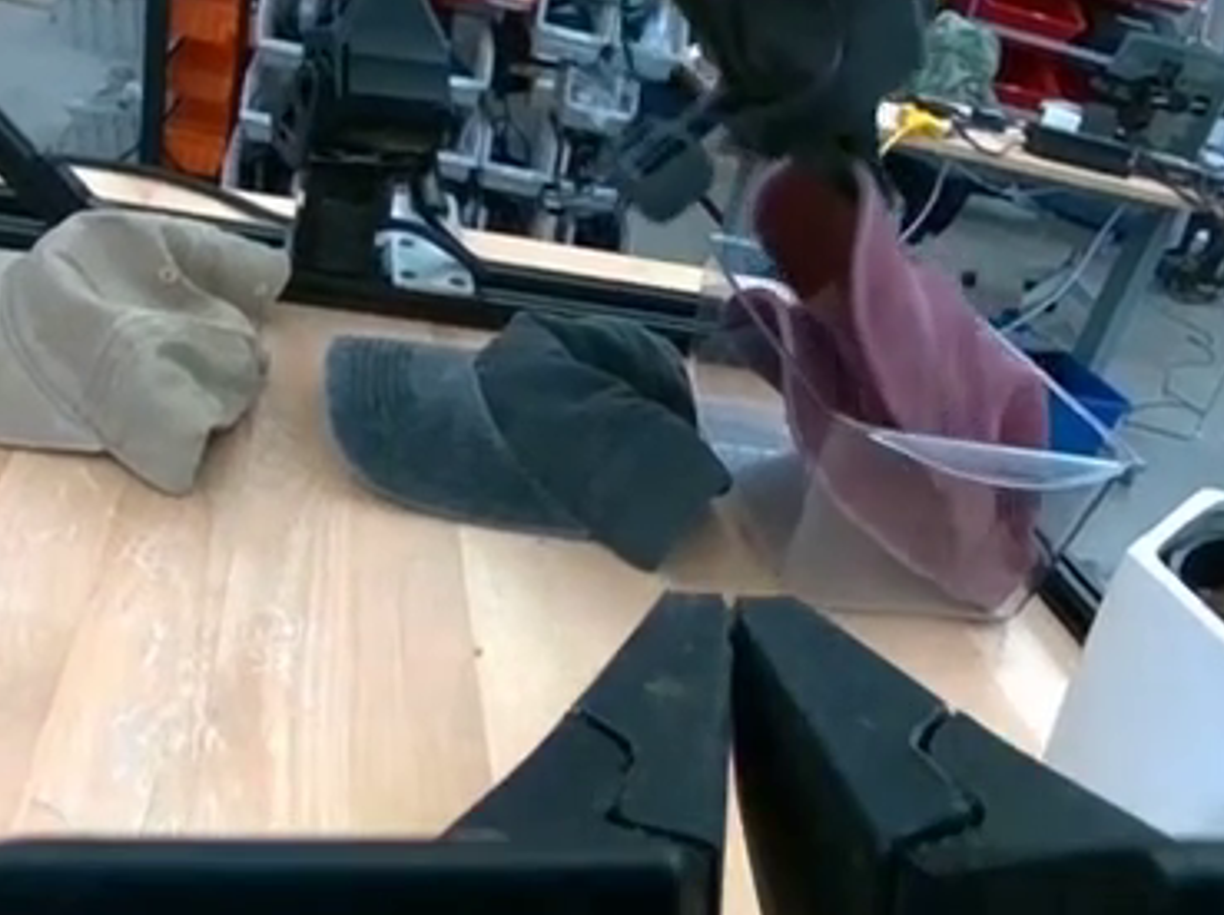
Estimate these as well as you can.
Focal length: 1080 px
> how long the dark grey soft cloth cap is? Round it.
19 cm
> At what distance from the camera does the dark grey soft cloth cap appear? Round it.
49 cm
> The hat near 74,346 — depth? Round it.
45 cm
